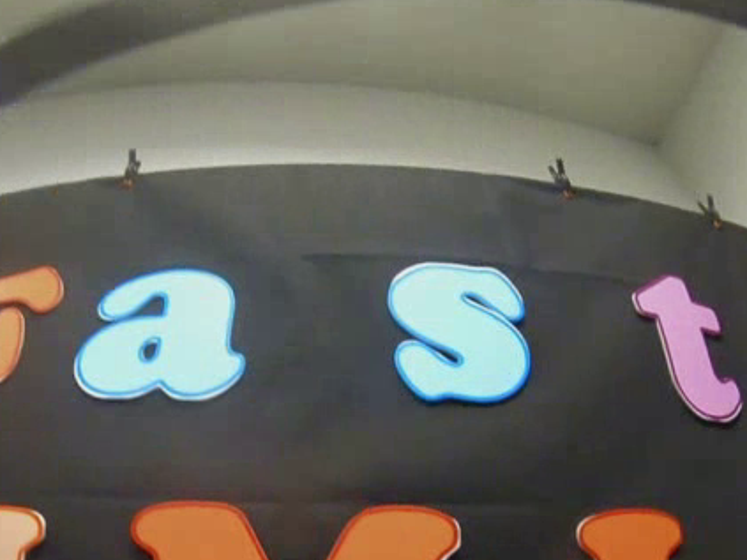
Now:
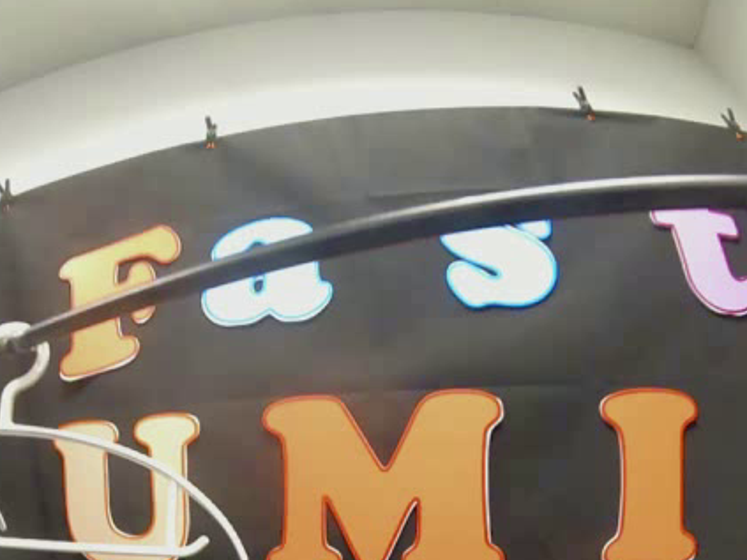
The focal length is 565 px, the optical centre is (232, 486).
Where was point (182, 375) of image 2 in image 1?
[36, 456]
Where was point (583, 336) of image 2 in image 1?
[559, 446]
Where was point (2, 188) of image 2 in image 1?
out of view
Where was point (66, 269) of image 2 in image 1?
out of view
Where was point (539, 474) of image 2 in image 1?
out of view
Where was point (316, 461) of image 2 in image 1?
out of view
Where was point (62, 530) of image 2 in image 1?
out of view
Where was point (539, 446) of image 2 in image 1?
out of view
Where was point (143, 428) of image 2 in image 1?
out of view
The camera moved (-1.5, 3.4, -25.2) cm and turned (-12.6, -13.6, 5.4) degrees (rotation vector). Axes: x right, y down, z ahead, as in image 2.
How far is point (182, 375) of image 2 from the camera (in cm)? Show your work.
Same point in image 1: (36, 456)
Lens distortion: too large to triangulate
Depth ≈ 101.5 cm
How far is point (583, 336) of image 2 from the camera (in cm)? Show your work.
Same point in image 1: (559, 446)
Lens distortion: too large to triangulate
Depth ≈ 74.1 cm
